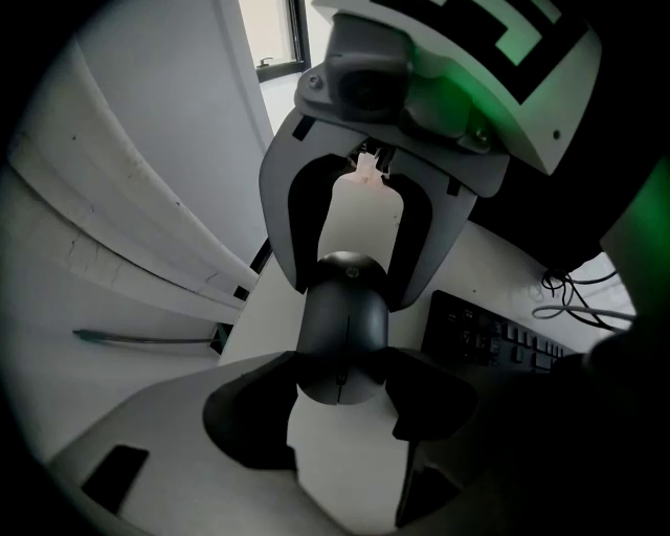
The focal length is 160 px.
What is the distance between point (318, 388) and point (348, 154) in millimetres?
124

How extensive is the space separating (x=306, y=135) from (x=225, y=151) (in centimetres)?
89.6

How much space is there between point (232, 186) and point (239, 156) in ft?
0.558

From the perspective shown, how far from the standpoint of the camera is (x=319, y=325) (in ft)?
0.258

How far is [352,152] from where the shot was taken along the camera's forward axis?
75 millimetres

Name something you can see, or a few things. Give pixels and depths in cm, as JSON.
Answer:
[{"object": "black mouse", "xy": [342, 340], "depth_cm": 7.3}]

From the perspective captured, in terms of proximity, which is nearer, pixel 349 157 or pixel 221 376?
pixel 221 376

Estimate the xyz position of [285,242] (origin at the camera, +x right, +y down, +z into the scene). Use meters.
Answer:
(-0.036, -0.019, 0.109)

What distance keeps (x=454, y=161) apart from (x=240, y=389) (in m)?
0.127

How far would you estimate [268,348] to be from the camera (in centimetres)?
12.4

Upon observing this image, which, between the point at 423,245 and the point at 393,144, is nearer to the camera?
the point at 393,144

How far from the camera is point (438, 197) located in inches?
3.05

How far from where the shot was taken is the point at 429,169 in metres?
0.070

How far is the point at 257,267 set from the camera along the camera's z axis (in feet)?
3.680

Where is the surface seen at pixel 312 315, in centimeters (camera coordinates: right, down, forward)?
(-1.3, 2.6, 8.3)

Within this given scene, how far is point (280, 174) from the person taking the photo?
88mm

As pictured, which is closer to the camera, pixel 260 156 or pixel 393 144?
pixel 393 144

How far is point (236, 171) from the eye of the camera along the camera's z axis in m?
0.694
